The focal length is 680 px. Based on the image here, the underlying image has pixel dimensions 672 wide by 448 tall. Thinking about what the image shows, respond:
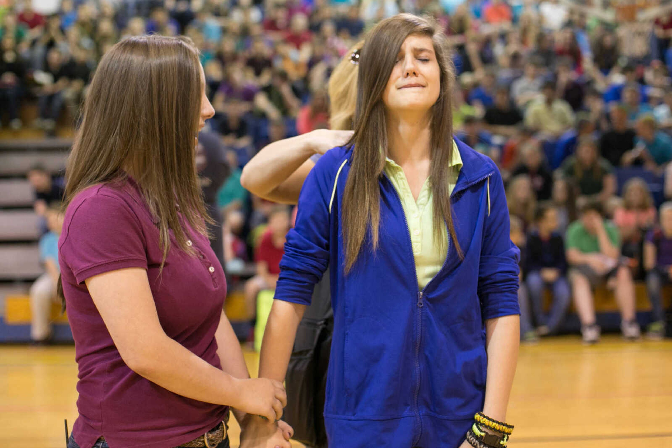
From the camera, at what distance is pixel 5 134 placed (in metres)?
9.74

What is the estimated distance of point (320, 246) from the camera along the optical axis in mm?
1501

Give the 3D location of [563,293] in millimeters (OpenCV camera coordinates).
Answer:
(2037, 621, 6043)

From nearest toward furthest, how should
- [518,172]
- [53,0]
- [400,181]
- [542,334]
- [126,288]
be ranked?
1. [126,288]
2. [400,181]
3. [542,334]
4. [518,172]
5. [53,0]

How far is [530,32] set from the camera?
12.5 meters

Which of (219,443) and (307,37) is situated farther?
(307,37)

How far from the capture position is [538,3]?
14641 millimetres

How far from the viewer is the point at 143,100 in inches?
51.4

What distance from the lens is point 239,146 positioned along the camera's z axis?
8.67 m

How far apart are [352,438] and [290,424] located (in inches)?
19.0

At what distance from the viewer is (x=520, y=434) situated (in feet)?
11.5

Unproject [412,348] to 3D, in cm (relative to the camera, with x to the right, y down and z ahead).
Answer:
(16, 26, 140)

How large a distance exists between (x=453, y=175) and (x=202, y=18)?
11.9 metres

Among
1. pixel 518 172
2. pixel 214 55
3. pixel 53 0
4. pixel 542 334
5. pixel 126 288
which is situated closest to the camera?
pixel 126 288

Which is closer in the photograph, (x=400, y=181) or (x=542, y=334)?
(x=400, y=181)

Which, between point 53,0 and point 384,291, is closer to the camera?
point 384,291

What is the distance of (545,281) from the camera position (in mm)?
6195

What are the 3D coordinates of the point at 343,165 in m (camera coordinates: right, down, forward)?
(0.02, -0.13, 1.50)

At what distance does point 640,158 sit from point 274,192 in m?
7.61

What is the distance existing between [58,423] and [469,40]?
34.0 ft

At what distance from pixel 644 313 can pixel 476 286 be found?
17.9 ft

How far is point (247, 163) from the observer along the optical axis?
1.83 meters

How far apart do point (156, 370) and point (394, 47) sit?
82 centimetres
